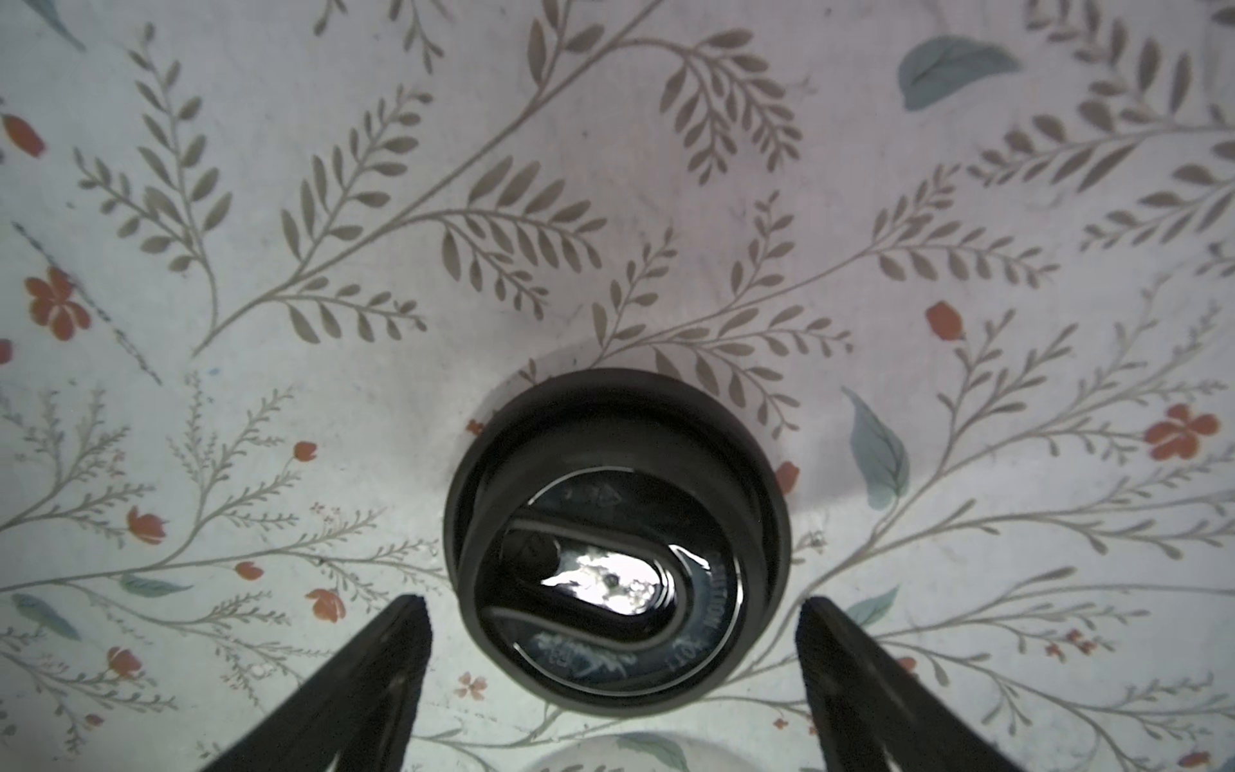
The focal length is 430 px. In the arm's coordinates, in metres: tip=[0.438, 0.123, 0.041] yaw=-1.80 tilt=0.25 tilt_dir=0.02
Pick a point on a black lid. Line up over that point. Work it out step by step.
Black lid: pixel (618, 534)
Spot straight below the gripper: (618, 586)
Gap right in the image ~ 0.000 m
Gap up in the image ~ 0.016 m
Image right, in the arm's axes = (cos(yaw), sin(yaw)) = (cos(-1.80), sin(-1.80)) = (-0.227, -0.974)
Image up, in the arm's axes = (-sin(yaw), cos(yaw)) = (0.974, -0.227)
Move = gap right * image right + gap up * image up = 0.000 * (-0.227, -0.974) + 0.016 * (0.974, -0.227) = (0.016, -0.004) m
Goal = tip + move = (0.438, 0.123) + (0.016, -0.004) = (0.454, 0.119) m
Length of the move = sqrt(0.016**2 + (-0.004)**2) = 0.016 m
Lined up before moving (within 0.02 m)? 0.016 < 0.02, so yes
